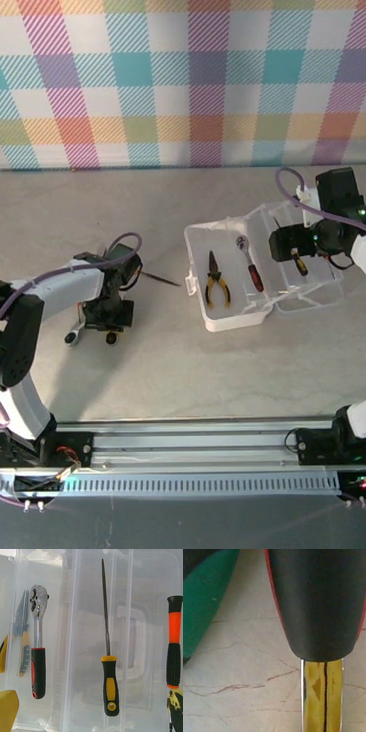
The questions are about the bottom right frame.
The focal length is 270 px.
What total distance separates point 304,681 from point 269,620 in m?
0.020

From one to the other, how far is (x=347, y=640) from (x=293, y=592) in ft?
0.053

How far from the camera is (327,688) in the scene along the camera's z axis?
6.8 centimetres

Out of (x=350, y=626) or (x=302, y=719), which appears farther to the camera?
(x=302, y=719)

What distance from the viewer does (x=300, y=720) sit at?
0.088 meters

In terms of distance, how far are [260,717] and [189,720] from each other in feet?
0.082

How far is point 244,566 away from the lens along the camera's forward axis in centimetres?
7.3

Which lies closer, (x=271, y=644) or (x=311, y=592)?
(x=311, y=592)

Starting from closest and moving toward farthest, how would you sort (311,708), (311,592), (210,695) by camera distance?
(311,592) < (311,708) < (210,695)

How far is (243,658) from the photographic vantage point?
0.273 feet

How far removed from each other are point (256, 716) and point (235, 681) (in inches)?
0.57

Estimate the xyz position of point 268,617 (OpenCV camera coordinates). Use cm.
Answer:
(-0.1, -0.6, 7.7)

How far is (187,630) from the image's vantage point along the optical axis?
0.068 meters

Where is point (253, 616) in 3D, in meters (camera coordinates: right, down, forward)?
(-0.006, -0.007, 0.077)

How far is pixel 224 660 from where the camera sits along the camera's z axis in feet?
0.279

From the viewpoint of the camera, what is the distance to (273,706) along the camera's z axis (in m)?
0.088

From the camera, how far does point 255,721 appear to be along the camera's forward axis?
9.2cm

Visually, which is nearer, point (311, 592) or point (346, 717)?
point (311, 592)

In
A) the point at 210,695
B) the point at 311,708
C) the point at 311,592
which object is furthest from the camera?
the point at 210,695

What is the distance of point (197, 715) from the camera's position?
9.6cm

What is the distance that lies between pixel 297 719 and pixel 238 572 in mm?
49

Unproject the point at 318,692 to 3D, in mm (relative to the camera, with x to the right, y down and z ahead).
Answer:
(11, 13, 68)

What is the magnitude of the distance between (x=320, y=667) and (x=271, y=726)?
0.124 ft
